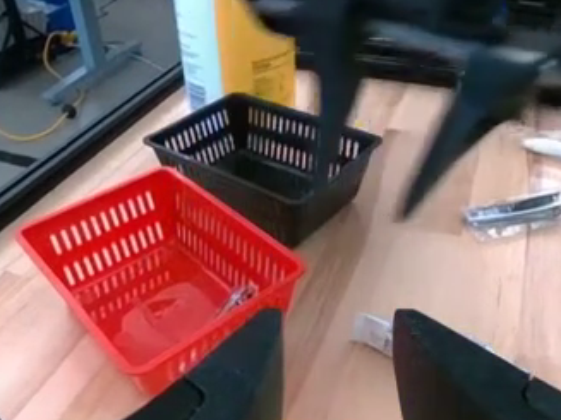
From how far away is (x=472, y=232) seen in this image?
16.29 inches

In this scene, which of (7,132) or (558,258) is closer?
(558,258)

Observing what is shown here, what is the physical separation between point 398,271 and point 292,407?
0.431 feet

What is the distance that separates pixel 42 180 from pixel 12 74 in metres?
2.782

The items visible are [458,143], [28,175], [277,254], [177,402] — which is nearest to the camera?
[177,402]

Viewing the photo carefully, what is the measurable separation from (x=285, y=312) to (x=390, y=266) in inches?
3.65

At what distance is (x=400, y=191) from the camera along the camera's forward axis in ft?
1.515

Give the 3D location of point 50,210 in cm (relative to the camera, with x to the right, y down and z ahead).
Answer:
(-18.7, 0.0, 45.8)

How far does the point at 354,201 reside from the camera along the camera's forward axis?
452mm

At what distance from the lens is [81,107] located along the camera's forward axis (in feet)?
8.542

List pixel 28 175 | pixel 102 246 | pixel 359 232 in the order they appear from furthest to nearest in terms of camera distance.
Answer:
pixel 28 175 → pixel 359 232 → pixel 102 246

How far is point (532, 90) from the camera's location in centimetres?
23.9

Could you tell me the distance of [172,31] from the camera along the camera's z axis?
3.300 meters

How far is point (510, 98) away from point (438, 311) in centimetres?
16.0

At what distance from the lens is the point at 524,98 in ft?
0.782

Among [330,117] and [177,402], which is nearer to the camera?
[177,402]

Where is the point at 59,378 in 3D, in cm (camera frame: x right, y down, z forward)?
(-12.7, 9.7, 31.7)

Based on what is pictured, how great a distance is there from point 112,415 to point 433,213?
276 mm

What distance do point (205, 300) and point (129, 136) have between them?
25.6 centimetres

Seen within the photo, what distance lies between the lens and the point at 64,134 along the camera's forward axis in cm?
239.5

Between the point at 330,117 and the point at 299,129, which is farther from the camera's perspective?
the point at 299,129

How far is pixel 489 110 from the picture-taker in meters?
0.237

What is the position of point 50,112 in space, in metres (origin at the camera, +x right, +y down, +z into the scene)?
(-1.044, -0.442, 2.572)
